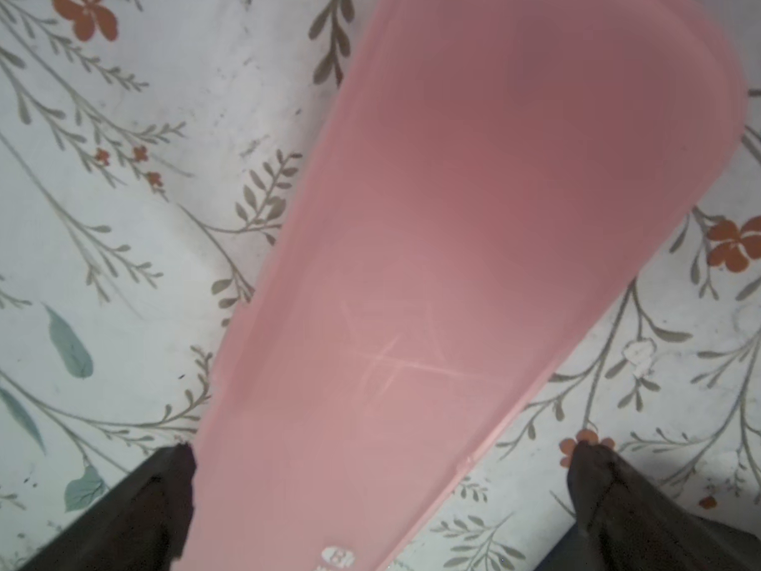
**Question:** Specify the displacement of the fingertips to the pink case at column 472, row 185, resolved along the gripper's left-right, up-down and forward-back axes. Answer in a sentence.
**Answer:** Go 18 mm right, 52 mm up and 31 mm forward.

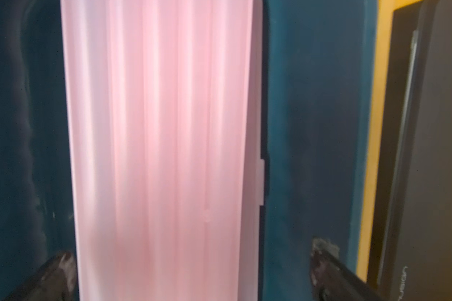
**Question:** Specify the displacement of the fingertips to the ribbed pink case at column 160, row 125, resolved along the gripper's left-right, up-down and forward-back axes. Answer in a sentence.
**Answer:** Go 14 mm left, 43 mm up and 28 mm forward.

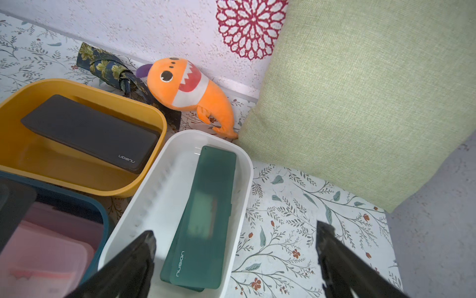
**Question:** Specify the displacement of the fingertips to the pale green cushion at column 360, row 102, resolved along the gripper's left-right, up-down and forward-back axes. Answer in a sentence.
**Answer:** Go 194 mm right, 27 mm up and 201 mm forward.

